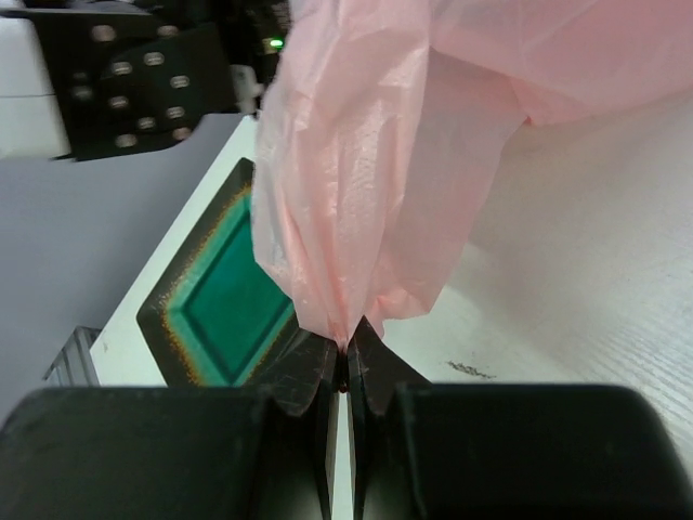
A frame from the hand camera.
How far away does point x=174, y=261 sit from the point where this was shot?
Looks like 45.5 cm.

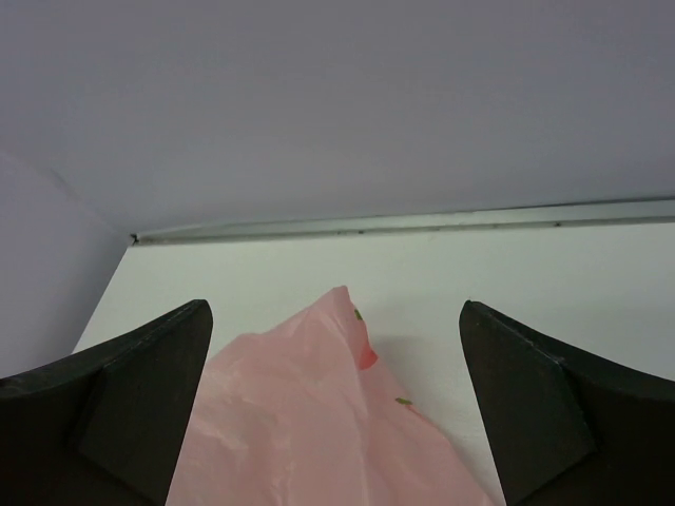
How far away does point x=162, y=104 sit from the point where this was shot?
Looks like 49.5 cm.

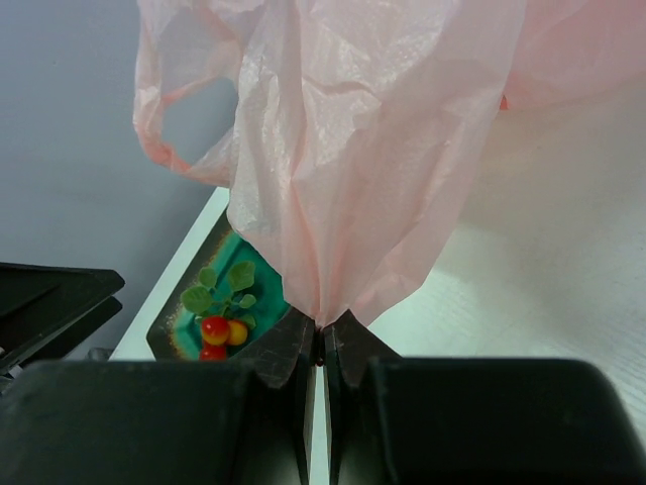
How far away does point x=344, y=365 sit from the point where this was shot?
Looks like 7.6 cm.

